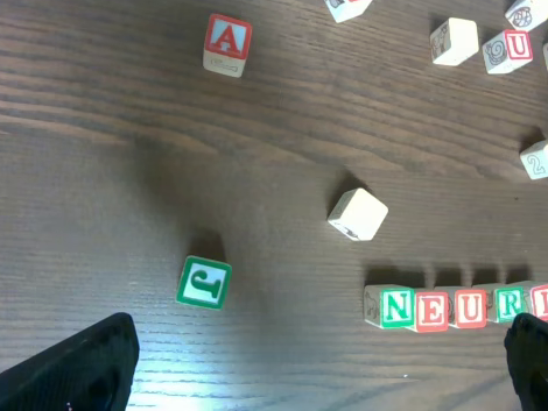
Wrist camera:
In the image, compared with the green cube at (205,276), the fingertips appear lower.
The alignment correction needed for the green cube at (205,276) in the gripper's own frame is 73 millimeters left and 81 millimeters down.
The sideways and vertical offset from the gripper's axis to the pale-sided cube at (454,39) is 120 millimeters right and 55 millimeters up.
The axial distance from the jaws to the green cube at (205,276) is 131 millimeters.
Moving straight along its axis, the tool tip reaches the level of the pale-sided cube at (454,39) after 293 millimeters.
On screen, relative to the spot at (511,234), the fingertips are lower.
